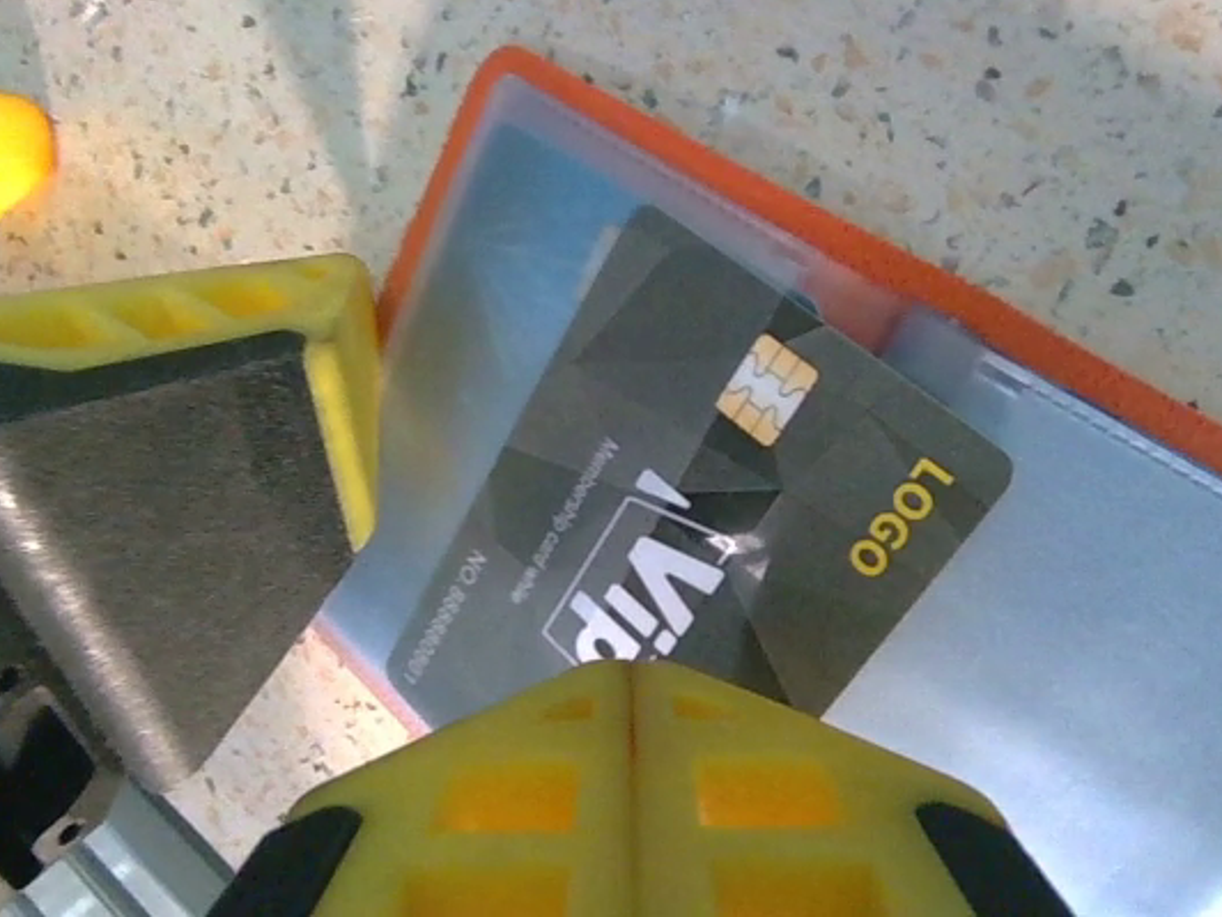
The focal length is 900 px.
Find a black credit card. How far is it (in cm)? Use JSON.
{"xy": [802, 481], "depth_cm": 10.6}
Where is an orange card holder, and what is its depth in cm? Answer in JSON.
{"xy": [644, 139], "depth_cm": 12.1}
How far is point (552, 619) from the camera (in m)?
0.12
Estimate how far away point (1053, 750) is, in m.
0.10
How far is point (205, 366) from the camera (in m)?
0.09
